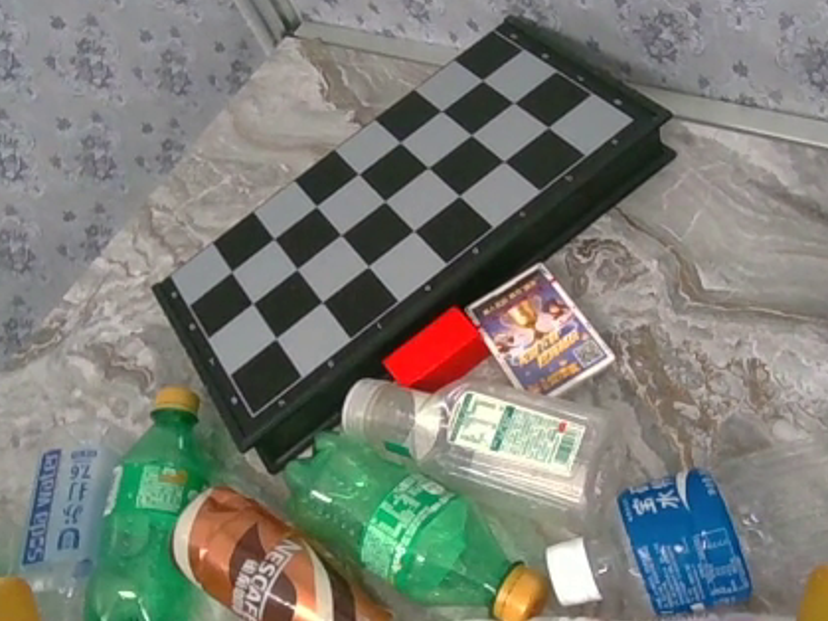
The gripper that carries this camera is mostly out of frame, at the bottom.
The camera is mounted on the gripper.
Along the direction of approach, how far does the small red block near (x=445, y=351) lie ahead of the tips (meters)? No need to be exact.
Roughly 0.36 meters ahead of the tips.

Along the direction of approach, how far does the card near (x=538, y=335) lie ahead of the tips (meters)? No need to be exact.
Roughly 0.36 meters ahead of the tips.

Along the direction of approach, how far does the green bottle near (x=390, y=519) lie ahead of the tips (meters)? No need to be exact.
Roughly 0.25 meters ahead of the tips.

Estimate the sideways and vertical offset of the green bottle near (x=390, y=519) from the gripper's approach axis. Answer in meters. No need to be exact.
You'd move 0.01 meters left and 0.20 meters down.

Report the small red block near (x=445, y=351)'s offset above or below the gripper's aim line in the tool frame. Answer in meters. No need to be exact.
It's 0.15 meters down in the gripper's frame.

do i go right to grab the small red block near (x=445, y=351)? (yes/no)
yes

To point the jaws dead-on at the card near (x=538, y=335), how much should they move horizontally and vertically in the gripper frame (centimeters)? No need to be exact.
Move 8 centimeters right and 14 centimeters down.

